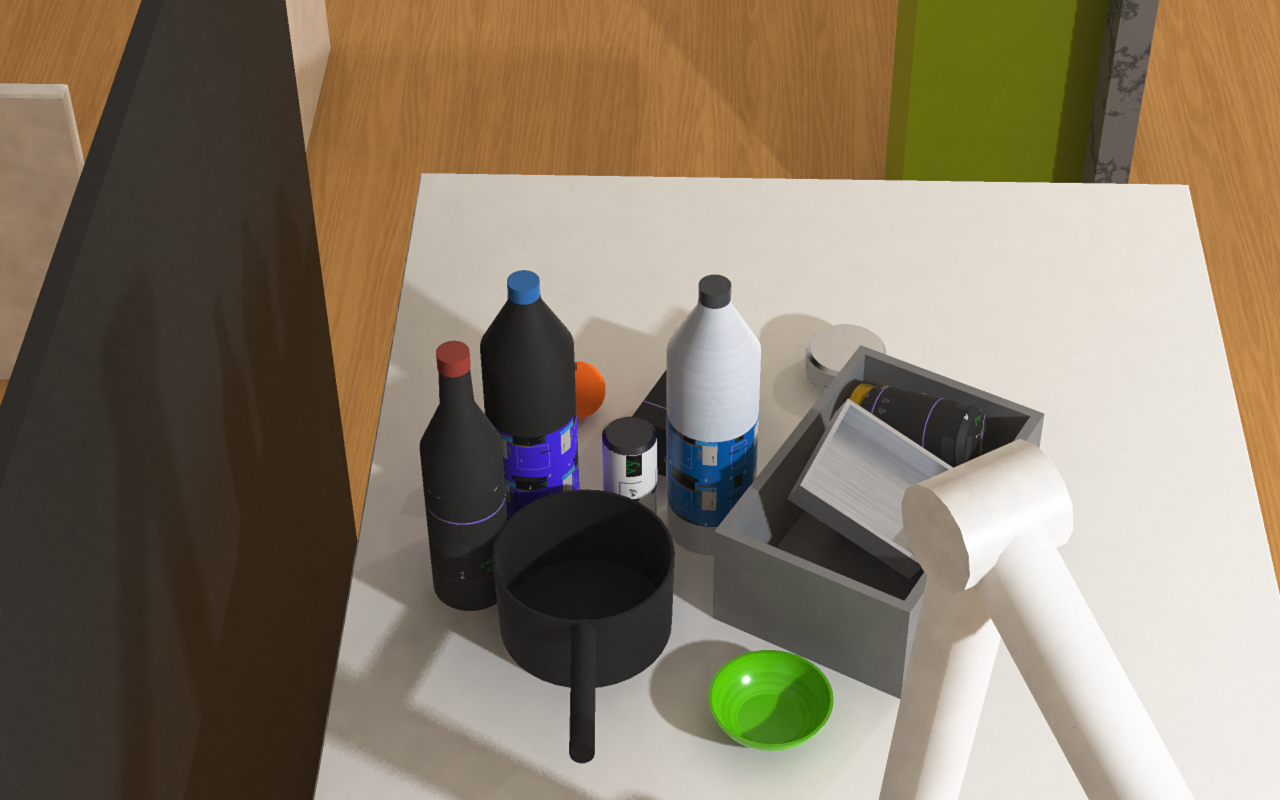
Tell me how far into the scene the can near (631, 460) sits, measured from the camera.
2.21m or so.
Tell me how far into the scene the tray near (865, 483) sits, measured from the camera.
2.19m or so.
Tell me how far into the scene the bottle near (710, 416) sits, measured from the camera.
2.16m or so.
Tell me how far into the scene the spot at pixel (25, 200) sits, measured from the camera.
3.26m or so.
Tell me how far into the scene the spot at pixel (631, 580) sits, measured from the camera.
2.26m or so.
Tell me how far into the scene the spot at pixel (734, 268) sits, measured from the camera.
2.61m or so.
